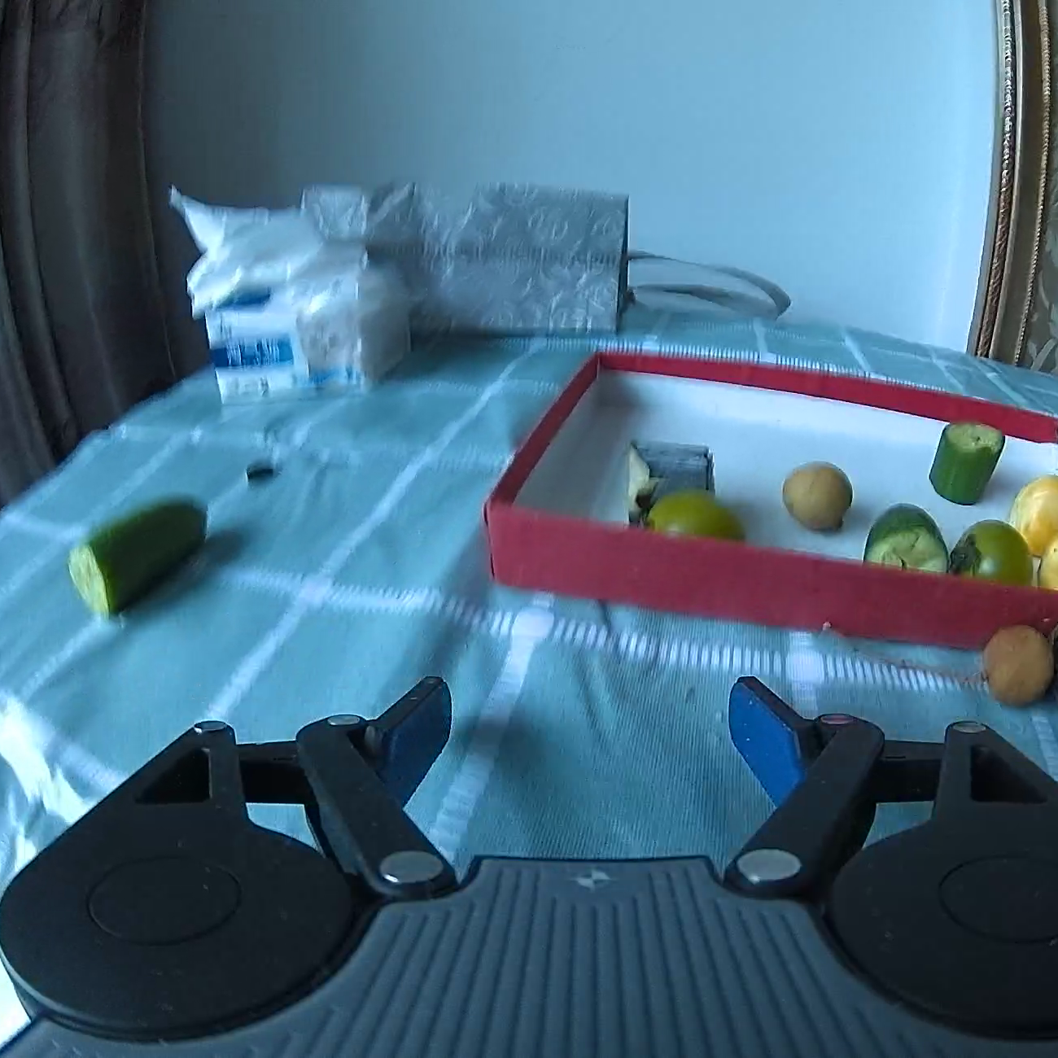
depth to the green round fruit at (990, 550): 19.2cm
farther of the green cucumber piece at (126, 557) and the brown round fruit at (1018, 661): the green cucumber piece
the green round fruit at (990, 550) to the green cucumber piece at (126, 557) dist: 33.3cm
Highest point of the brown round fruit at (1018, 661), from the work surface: 2.1cm
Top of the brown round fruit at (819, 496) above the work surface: 2.8cm
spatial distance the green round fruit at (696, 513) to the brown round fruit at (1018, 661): 12.1cm
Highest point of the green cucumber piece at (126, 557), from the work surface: 2.8cm
